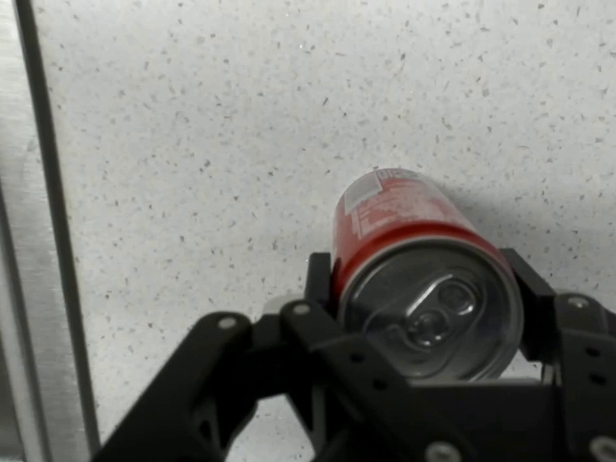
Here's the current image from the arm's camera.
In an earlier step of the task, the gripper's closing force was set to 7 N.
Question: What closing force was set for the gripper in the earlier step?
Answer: The closing force was set to 7 N.

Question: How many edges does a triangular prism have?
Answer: Nine edges

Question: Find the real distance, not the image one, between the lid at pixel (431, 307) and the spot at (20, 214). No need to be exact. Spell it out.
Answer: Eight inches.

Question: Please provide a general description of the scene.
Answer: A black gripper is positioned around a red drink can with a silver top and a pull tab. Behind it is a pale surface with small dark flecks, and a grey strip with a dark gap beside it runs along the left side.

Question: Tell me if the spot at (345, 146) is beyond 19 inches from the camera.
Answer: No.

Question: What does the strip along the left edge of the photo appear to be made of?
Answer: Grey metal

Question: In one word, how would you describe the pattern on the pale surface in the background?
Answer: Speckled

